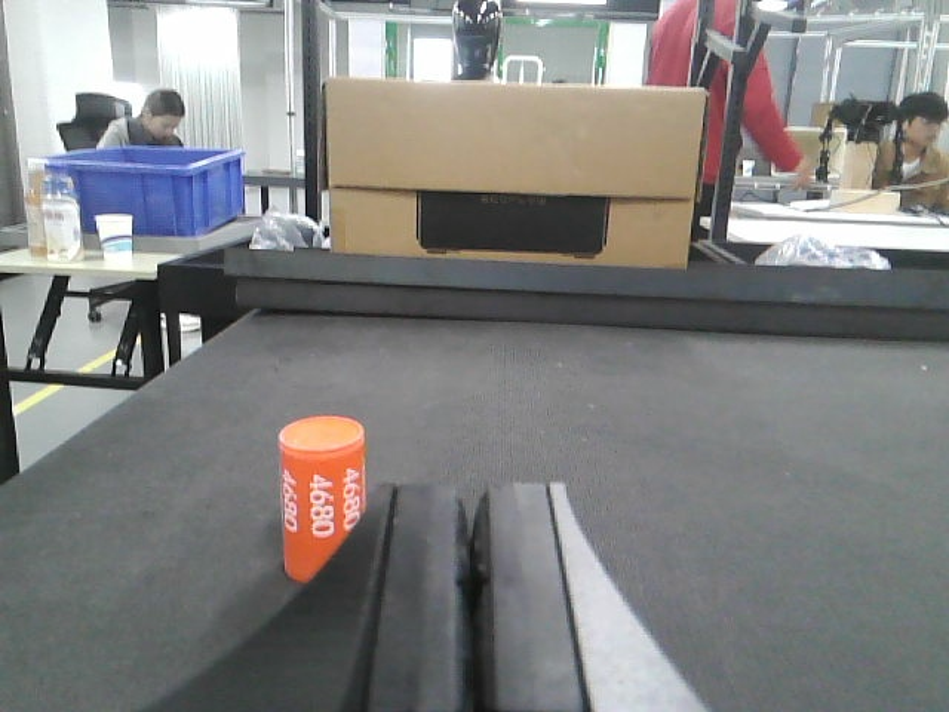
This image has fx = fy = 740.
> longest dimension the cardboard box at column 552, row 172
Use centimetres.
Roughly 46.2 cm.
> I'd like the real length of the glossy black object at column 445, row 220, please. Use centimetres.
Roughly 24.2 cm at its longest.
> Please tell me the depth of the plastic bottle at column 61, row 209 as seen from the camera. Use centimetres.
Close to 140.7 cm.
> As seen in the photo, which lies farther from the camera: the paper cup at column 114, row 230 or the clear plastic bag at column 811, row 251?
the clear plastic bag
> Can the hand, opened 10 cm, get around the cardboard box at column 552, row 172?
No.
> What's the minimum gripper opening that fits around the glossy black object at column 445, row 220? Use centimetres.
Around 6.9 cm across.
